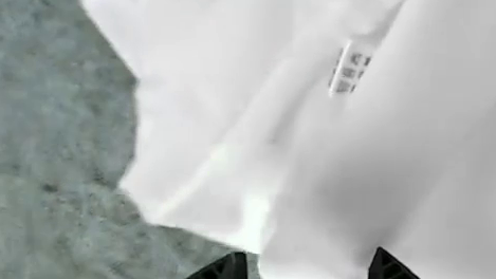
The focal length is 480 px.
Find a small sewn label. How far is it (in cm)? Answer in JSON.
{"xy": [353, 61], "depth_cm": 14.5}
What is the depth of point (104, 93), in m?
0.16
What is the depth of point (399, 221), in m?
0.15
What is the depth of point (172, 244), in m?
0.17
